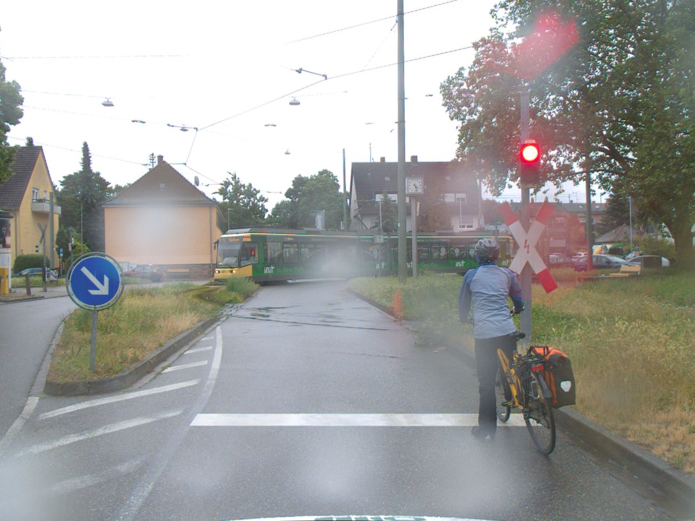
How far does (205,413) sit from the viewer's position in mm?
8583

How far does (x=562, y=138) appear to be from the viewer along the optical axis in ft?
122

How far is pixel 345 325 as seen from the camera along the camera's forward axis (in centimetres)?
1567

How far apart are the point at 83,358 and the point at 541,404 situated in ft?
18.8

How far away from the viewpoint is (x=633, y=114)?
34.1 meters

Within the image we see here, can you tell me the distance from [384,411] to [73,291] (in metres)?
4.12

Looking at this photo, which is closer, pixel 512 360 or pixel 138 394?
pixel 512 360

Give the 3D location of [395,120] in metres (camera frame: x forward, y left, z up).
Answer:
(26.51, -1.81, 5.04)

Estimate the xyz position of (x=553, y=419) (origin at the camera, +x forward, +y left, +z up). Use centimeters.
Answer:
(546, -159, -117)

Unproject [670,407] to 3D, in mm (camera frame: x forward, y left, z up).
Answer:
(6500, -2954, -1284)

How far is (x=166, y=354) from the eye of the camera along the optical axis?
419 inches

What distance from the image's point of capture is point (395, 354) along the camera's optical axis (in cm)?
1089

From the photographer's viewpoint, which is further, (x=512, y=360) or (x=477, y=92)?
(x=477, y=92)

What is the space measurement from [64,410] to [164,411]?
116cm

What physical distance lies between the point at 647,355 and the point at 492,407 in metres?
2.18

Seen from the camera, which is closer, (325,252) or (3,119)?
(3,119)

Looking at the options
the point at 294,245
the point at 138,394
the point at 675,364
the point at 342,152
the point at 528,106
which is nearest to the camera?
the point at 675,364

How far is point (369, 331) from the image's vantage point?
1388 cm

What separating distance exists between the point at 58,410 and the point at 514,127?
96.0 feet

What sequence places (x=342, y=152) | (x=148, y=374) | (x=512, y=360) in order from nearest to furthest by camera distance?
(x=512, y=360) → (x=148, y=374) → (x=342, y=152)

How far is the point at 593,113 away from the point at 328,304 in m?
18.5

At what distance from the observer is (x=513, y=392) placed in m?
5.87

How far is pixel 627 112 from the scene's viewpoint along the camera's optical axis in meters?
37.2
